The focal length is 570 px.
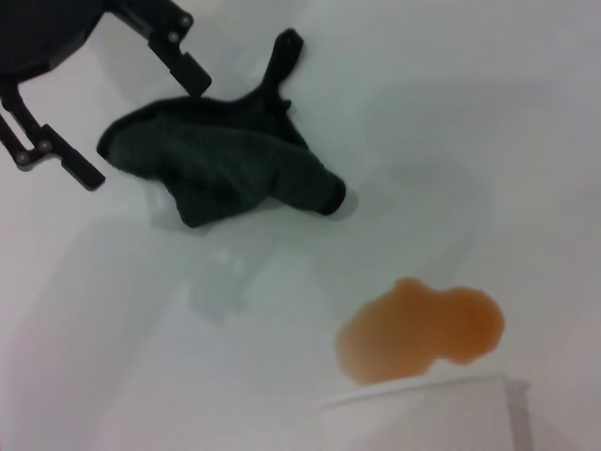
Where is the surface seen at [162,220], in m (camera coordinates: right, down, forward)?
(-0.083, -0.004, 0.328)

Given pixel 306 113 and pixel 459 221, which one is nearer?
pixel 459 221

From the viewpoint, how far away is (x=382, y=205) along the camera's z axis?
29.3 centimetres

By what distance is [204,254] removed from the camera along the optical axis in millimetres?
311

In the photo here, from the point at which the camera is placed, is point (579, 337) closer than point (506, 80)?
Yes

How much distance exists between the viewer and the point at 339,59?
339mm

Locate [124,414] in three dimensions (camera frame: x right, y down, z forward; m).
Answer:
(-0.090, 0.093, 0.284)

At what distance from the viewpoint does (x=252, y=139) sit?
285mm

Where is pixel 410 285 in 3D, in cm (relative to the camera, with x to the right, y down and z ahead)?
(5.0, 2.8, 27.1)

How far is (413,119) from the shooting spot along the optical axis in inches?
12.13

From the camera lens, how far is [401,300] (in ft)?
0.885

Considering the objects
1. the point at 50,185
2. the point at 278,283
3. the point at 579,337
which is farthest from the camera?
the point at 50,185

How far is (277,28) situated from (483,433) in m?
0.262

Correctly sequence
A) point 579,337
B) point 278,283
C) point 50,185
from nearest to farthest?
point 579,337, point 278,283, point 50,185

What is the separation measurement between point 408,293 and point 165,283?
0.131 meters

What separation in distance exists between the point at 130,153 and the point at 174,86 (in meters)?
0.064

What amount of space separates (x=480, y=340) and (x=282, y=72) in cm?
19.2

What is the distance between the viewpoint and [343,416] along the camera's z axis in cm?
25.6

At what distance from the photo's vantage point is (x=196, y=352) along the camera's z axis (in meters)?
0.288

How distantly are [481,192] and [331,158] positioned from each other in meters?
0.082

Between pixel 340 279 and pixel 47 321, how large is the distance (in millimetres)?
167

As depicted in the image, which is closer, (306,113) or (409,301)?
(409,301)

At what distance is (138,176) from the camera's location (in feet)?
1.127
